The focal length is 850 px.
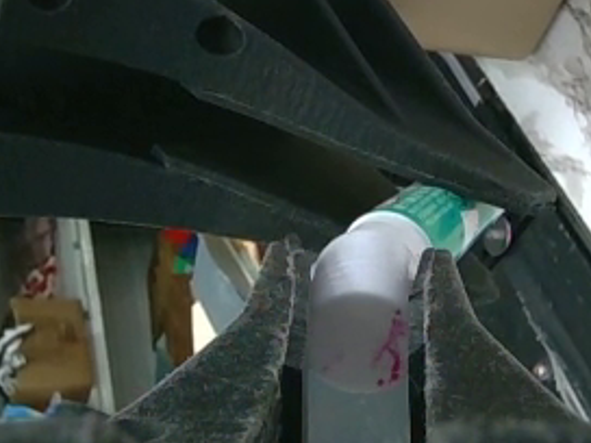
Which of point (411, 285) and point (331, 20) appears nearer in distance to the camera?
point (411, 285)

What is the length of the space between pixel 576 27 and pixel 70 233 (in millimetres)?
2542

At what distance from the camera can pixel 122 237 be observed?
331.2cm

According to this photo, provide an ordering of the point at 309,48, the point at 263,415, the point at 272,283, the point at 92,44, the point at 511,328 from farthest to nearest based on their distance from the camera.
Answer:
1. the point at 511,328
2. the point at 309,48
3. the point at 92,44
4. the point at 272,283
5. the point at 263,415

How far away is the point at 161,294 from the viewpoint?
3.106 m

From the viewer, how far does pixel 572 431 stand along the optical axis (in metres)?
0.034

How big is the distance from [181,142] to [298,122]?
2.7cm

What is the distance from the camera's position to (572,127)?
54.4 centimetres

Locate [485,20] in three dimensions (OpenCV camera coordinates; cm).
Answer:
(12.3, -13.0, 53.5)

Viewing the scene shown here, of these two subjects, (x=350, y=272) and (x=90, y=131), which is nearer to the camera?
(x=350, y=272)

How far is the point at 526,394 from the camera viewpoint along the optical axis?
0.082 metres

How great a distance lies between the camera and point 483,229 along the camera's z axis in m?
0.192

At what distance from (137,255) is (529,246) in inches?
110.73

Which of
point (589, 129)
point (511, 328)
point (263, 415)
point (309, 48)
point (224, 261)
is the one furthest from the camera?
point (224, 261)

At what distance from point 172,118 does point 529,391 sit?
0.129m

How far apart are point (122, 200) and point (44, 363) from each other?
2.362 meters

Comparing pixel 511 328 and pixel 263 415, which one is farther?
pixel 511 328

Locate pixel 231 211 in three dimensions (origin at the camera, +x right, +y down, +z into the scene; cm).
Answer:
(-1.4, -0.2, 19.4)

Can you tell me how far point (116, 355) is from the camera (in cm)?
298.6

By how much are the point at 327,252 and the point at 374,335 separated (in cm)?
1.7

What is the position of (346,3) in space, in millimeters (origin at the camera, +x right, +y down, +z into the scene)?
(13, -56, 215)

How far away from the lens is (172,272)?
9.940 ft

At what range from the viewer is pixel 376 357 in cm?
12.8
